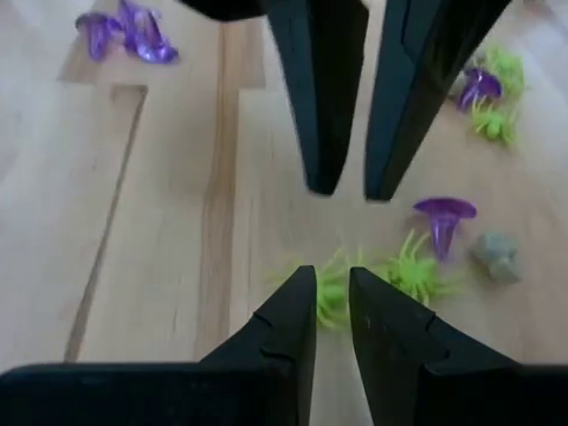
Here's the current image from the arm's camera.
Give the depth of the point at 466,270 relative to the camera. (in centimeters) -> That's 13.7cm.
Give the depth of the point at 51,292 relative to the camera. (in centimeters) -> That's 12.4cm.
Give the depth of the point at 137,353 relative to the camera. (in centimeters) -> That's 11.4cm.
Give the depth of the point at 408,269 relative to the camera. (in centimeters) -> That's 13.3cm.
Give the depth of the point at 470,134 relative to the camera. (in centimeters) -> That's 18.2cm.
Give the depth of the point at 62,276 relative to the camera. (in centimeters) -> That's 12.7cm.
